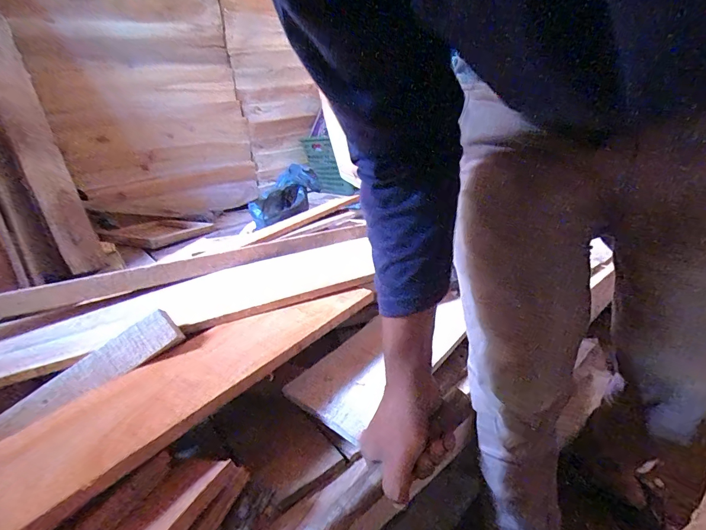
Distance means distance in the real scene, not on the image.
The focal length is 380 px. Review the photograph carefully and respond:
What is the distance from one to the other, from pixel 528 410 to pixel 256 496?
32.7 cm

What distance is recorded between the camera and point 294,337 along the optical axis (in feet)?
1.512

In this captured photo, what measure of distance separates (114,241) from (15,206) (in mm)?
582

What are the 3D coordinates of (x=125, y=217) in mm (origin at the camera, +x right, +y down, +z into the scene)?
(-1001, -207, 1676)

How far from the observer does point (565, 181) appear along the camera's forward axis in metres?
0.420

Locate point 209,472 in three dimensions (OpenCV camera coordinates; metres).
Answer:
(-0.133, 0.192, 0.353)

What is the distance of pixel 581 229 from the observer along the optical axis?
1.411 ft

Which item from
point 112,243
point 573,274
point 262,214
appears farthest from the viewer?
point 112,243

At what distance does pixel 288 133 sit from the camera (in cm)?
194.7

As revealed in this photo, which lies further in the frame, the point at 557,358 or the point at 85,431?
the point at 557,358

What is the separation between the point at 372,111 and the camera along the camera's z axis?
302 millimetres

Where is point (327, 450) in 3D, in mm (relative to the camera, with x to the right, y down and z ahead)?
(-30, 214, 441)

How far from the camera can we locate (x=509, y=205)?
0.442m

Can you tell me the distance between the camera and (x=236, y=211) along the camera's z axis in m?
1.645

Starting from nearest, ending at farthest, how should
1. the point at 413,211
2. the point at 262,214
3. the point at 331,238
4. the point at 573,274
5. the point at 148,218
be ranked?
the point at 413,211 < the point at 573,274 < the point at 331,238 < the point at 262,214 < the point at 148,218

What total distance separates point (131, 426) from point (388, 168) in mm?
334

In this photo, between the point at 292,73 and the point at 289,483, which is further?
the point at 292,73

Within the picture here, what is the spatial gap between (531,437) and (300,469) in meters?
0.282

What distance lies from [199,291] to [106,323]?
0.139 m

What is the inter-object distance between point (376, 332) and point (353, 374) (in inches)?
3.83

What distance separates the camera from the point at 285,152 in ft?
6.328

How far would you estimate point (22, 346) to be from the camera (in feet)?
1.594

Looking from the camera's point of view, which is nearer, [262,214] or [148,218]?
[262,214]
